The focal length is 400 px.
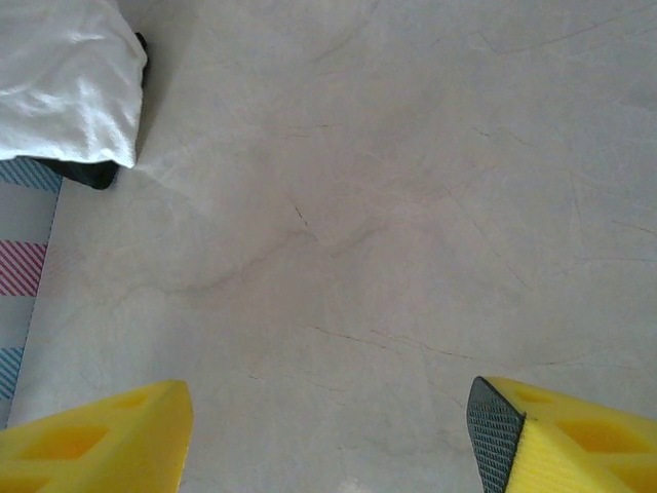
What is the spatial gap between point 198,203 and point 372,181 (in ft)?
0.58

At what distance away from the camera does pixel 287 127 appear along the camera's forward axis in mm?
283

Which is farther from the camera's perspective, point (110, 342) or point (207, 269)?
point (110, 342)

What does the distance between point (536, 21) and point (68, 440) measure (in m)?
0.23

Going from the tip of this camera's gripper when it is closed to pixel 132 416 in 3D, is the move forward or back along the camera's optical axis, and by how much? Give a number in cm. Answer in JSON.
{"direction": "back", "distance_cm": 2.0}

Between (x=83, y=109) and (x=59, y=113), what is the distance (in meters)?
0.02

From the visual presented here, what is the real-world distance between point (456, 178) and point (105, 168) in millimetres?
406

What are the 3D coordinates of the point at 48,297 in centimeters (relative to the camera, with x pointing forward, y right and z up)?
(57.2, -39.4, -7.1)

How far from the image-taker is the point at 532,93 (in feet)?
0.59

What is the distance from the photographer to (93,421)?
0.07 m

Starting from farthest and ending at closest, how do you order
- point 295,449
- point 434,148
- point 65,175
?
point 65,175 → point 295,449 → point 434,148

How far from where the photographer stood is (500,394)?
0.08m

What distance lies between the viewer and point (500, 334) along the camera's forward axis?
0.17 metres

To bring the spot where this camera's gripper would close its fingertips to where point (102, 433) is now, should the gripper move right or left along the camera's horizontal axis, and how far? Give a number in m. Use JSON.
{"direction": "left", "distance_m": 0.040}

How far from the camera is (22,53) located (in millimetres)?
343

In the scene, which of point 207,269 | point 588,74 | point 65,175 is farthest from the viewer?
point 65,175

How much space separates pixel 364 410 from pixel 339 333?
43 millimetres

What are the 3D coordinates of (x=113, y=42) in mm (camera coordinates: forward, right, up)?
(376, -198, 194)

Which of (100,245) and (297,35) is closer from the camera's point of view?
(297,35)

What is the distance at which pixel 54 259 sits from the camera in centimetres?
57.7

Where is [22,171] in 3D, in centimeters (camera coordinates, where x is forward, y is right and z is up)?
(61.5, -46.5, 11.9)

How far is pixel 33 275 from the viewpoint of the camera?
64.9 centimetres

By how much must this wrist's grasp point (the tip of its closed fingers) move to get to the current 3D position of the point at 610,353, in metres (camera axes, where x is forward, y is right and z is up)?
(0.055, 0.105, -0.004)

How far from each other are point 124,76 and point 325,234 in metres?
0.29

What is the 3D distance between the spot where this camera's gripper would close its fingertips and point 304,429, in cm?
16.1

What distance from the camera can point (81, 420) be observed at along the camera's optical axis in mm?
72

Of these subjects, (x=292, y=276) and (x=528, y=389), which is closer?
(x=528, y=389)
